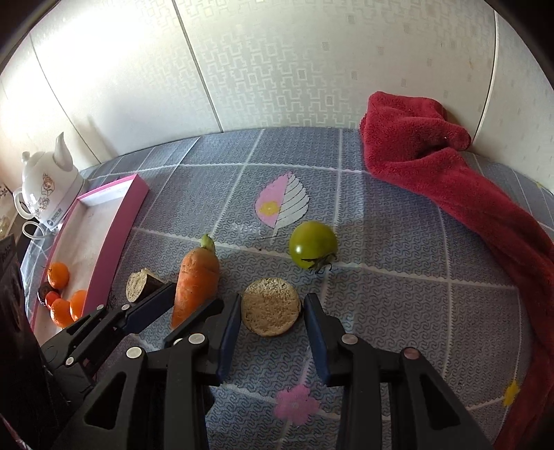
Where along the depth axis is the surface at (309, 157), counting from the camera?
21.8 cm.
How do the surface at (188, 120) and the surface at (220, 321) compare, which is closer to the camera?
The surface at (220, 321).
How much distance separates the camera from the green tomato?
13.1 cm.
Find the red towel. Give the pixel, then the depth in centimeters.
(450, 180), 12.6 cm
